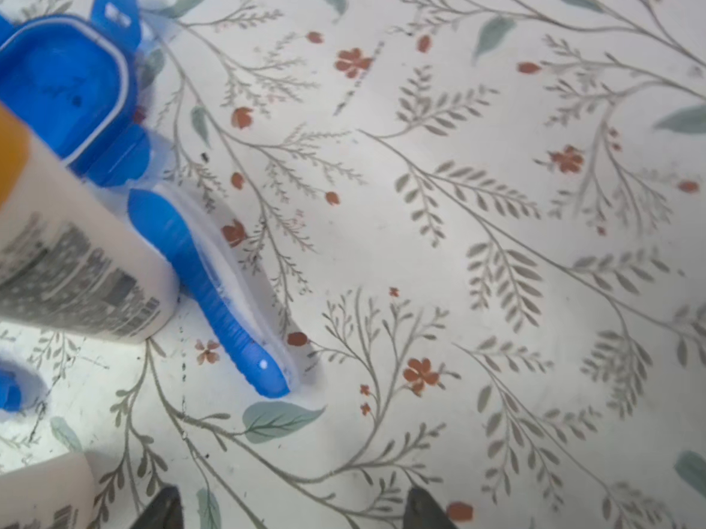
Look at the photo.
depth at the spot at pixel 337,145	19.3 cm.
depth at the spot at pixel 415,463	15.8 cm.
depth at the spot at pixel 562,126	20.7 cm.
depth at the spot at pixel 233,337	15.0 cm.
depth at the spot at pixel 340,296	17.3 cm.
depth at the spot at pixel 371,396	16.3 cm.
